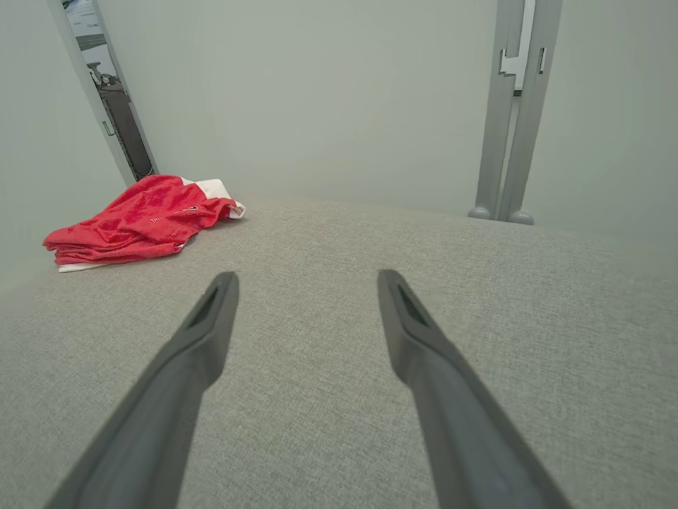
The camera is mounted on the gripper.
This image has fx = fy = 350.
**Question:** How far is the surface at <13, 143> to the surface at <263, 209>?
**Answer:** 60.7cm

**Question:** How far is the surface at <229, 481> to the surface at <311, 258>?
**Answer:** 20.8cm

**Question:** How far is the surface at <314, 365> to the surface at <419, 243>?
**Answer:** 17.7cm

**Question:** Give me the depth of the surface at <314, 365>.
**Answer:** 23.9cm

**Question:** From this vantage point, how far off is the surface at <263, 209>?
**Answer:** 47.8cm

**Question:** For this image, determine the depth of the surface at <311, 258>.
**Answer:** 35.0cm

